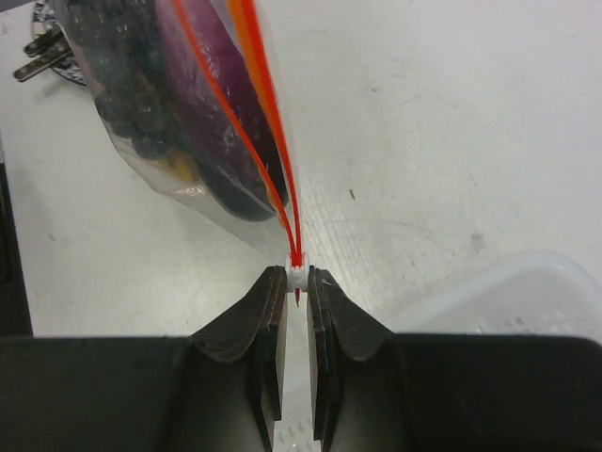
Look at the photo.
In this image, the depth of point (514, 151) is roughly 37.7 centimeters.
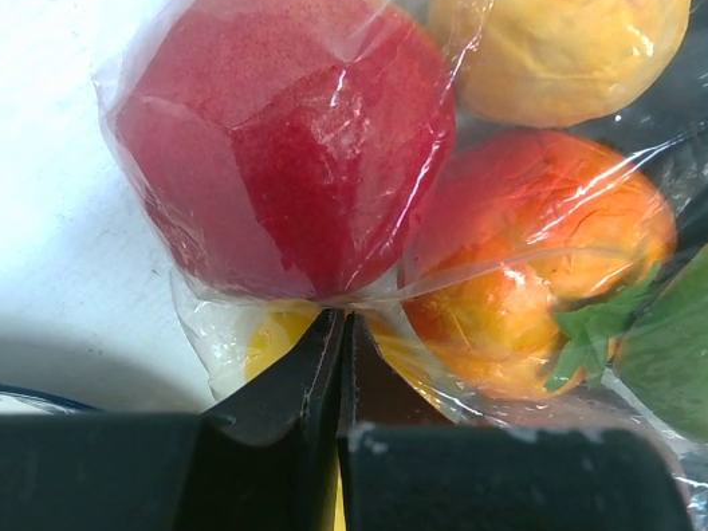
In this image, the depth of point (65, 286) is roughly 16.9 centimeters.
